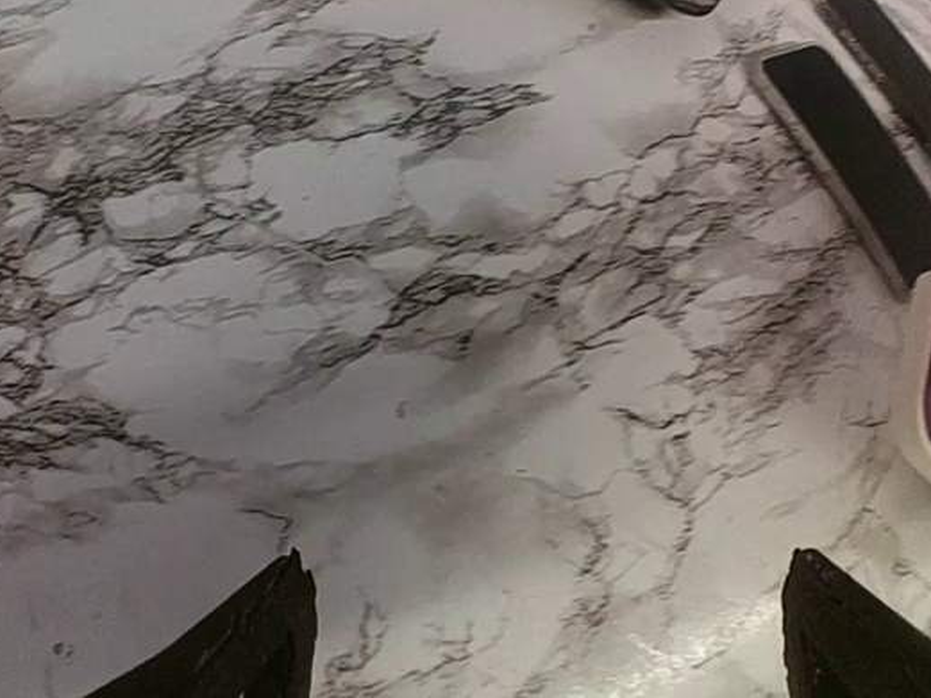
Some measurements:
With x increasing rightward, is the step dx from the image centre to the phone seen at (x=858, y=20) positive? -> yes
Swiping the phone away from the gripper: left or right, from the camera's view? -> right
